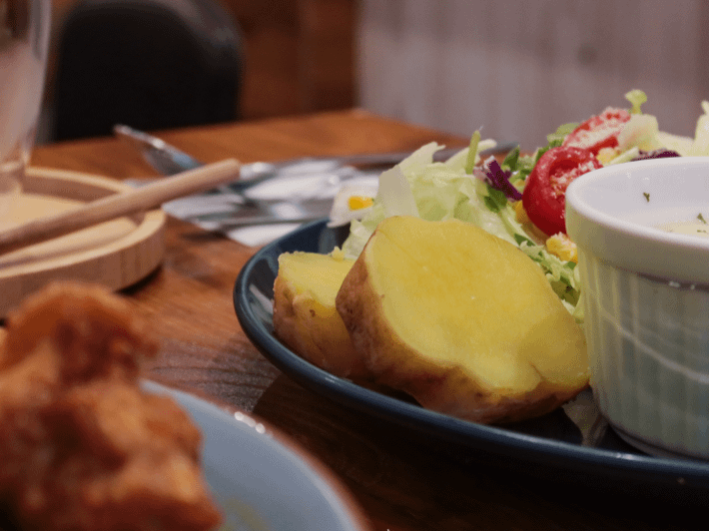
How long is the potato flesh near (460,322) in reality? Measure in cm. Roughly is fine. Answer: 6 cm.
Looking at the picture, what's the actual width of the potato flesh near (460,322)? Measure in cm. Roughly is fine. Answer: 5 cm.
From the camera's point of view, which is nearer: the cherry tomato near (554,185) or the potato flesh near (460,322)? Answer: The potato flesh.
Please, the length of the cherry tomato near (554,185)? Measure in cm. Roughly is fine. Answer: 3 cm.
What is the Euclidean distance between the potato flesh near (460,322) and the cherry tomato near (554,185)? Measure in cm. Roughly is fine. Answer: 11 cm.
